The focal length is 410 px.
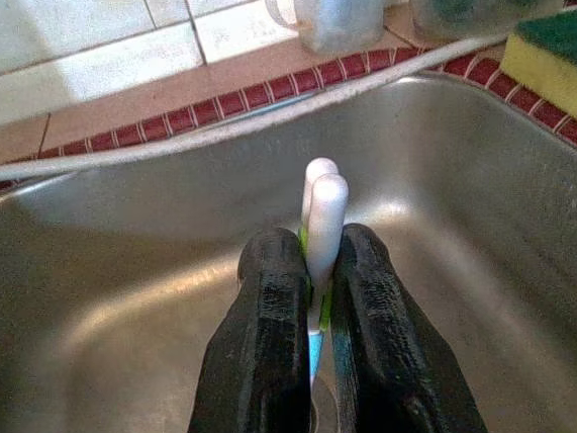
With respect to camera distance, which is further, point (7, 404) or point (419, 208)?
point (419, 208)

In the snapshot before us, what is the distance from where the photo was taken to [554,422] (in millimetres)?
258

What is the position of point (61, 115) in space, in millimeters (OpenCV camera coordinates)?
(-182, -81, 320)

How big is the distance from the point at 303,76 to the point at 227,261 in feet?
0.568

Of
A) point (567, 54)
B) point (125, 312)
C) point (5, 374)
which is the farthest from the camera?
point (125, 312)

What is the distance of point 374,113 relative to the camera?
0.306 meters

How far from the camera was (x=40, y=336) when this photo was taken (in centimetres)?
31.5

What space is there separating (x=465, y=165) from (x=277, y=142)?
0.458 ft

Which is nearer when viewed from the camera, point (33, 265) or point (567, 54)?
point (567, 54)

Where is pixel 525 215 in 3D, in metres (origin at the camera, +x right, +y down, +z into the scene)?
(0.152, 0.000, 0.261)

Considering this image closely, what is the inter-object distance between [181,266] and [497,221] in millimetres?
258

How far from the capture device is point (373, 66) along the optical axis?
297mm

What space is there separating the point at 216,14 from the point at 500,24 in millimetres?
207

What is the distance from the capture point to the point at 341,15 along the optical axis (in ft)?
0.955

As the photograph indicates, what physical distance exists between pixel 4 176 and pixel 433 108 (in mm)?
301

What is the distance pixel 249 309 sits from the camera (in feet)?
0.224

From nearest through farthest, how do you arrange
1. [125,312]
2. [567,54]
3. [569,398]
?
[567,54] → [569,398] → [125,312]

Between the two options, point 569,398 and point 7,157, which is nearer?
point 569,398

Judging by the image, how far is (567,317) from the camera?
254mm

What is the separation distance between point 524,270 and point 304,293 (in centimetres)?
25.9

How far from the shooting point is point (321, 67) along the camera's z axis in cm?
30.5

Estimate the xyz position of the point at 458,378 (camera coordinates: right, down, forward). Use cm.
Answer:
(2.6, 2.4, 6.1)

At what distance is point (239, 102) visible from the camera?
294 mm
